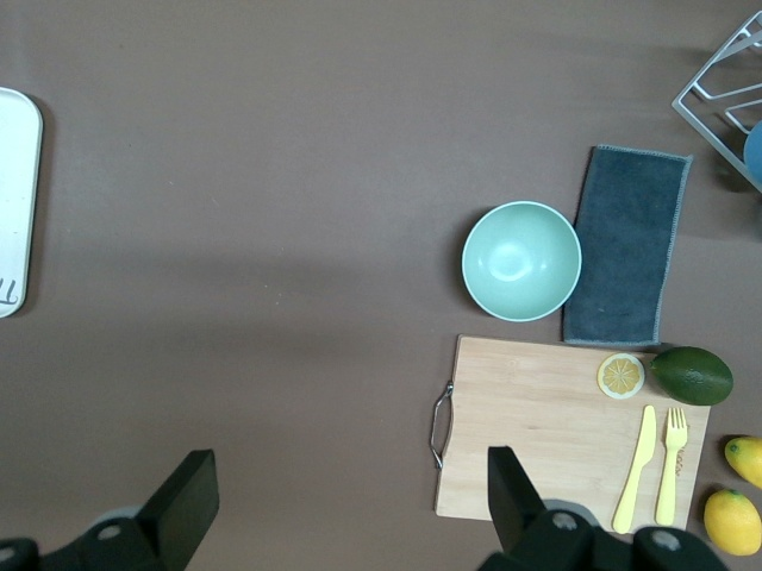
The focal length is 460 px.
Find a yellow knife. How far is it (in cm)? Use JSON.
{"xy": [647, 440], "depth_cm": 57.8}
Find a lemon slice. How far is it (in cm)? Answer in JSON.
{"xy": [620, 374], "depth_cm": 56.5}
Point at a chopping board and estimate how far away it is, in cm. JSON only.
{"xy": [528, 397], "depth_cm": 56.9}
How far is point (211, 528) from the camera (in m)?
0.59
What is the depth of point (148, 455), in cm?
57.8
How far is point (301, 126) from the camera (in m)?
0.54
